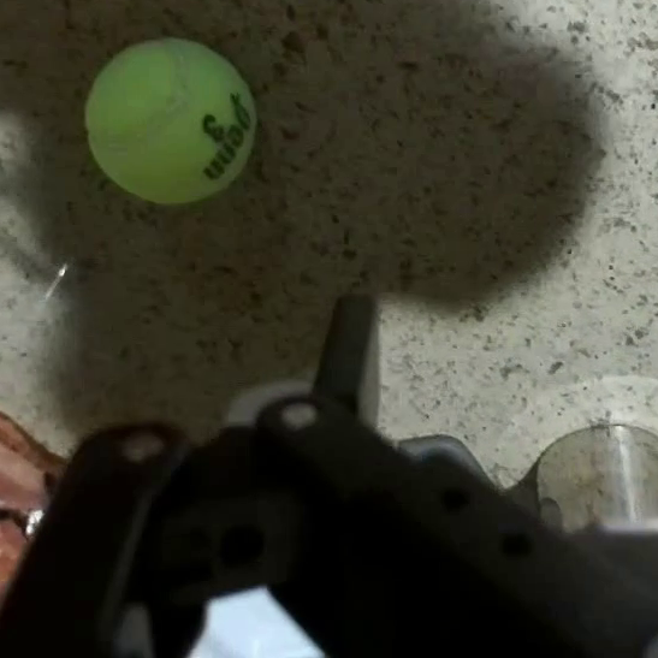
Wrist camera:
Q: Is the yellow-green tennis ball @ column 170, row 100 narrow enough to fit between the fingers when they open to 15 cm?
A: yes
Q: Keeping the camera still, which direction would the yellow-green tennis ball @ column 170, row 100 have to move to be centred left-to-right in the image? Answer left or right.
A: right
